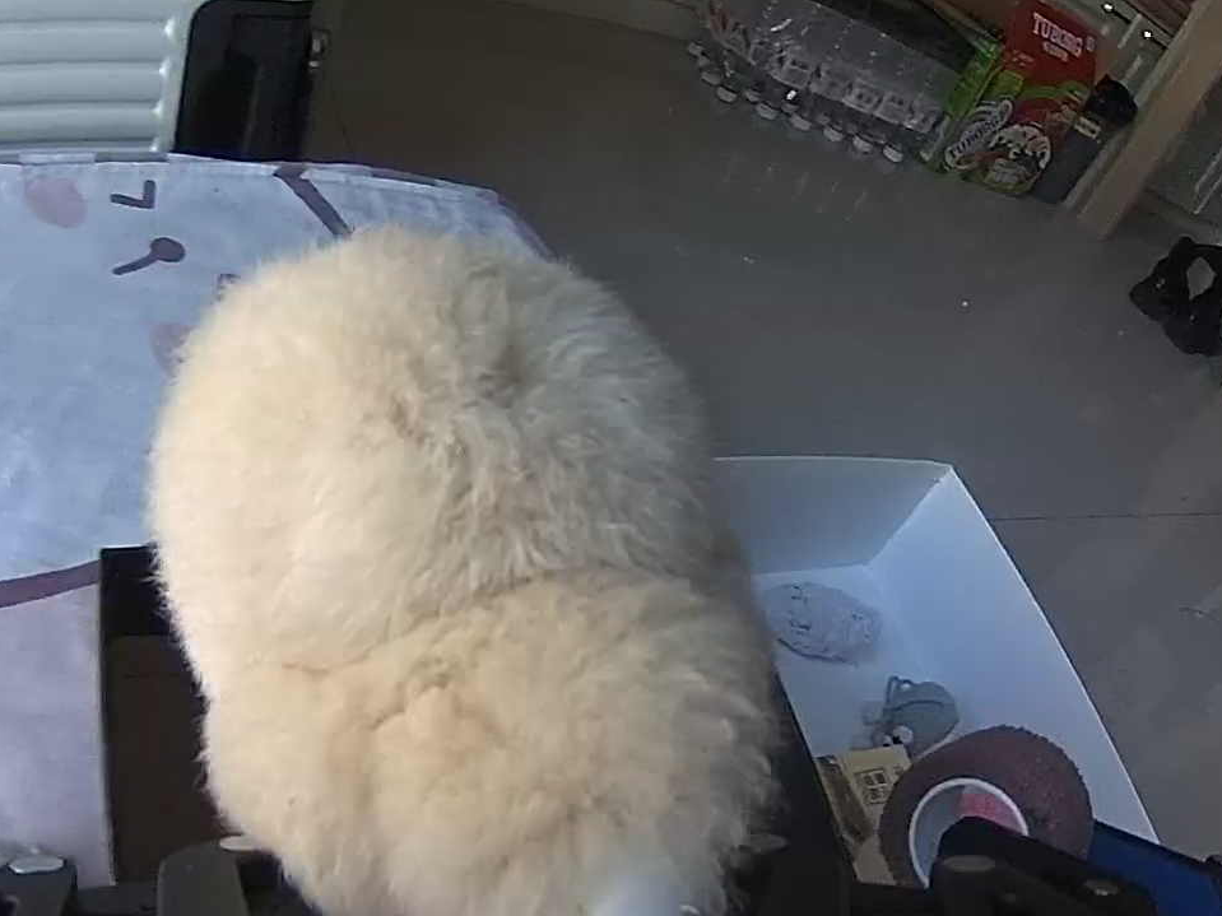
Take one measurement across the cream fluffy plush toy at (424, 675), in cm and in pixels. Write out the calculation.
Real span ≈ 6.6 cm
Edges: (207, 725), (750, 601)
Span in the image = sqrt((750 - 207)^2 + (725 - 601)^2) = 557 px
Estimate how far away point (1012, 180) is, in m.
1.43
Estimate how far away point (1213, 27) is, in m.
1.17
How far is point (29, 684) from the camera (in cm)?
28.4
